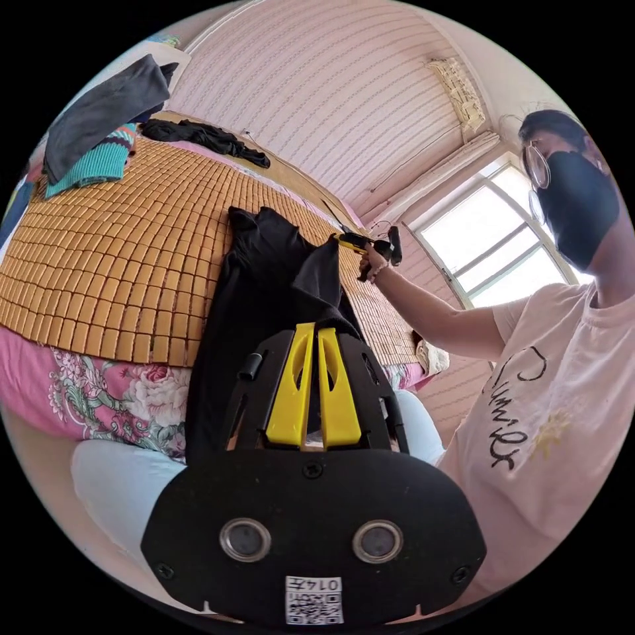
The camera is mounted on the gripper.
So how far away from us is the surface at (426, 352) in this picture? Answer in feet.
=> 2.7 feet
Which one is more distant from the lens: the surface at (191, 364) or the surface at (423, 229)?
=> The surface at (423, 229)
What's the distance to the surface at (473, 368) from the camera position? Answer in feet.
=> 4.2 feet
